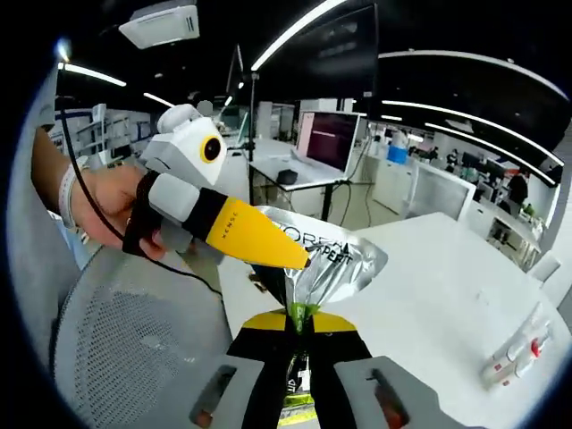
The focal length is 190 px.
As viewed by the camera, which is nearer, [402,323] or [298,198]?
[402,323]

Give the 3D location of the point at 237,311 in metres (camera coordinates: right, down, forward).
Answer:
(-0.108, 0.156, 0.301)

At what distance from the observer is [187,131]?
120 millimetres

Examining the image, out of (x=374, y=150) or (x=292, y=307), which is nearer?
(x=292, y=307)

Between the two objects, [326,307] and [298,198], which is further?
[298,198]

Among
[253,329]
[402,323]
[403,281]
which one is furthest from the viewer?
[403,281]

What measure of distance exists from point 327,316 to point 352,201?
2964 millimetres

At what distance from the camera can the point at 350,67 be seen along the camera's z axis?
0.401m

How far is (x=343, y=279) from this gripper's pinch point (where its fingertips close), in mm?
30

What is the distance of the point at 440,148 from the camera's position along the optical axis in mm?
4237

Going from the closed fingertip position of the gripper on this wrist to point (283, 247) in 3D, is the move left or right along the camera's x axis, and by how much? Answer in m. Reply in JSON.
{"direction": "left", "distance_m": 0.018}

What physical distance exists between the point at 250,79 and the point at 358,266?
4.872ft

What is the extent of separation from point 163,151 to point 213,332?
26.7 cm

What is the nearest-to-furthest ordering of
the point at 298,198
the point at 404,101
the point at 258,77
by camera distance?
the point at 258,77 < the point at 298,198 < the point at 404,101

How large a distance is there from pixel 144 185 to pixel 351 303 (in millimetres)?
369

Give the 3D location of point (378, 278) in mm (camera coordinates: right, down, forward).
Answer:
(190, 127, 405)

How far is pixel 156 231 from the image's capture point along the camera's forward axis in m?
0.116

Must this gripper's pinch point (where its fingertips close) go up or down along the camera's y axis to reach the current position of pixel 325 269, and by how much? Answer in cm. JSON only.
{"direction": "up", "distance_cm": 2.8}

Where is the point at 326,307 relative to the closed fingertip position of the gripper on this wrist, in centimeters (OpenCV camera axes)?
(4.3, 10.1, 20.0)

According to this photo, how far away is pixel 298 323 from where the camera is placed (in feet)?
0.306

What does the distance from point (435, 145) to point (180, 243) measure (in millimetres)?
6545

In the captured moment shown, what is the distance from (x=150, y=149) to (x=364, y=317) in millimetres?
393

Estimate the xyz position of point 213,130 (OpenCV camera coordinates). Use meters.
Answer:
(-0.076, -0.084, 0.143)

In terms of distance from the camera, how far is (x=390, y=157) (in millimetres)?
2598

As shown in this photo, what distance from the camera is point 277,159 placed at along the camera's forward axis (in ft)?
2.693

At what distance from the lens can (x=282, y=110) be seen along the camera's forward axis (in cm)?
470.7

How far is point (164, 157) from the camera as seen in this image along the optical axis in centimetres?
11.4
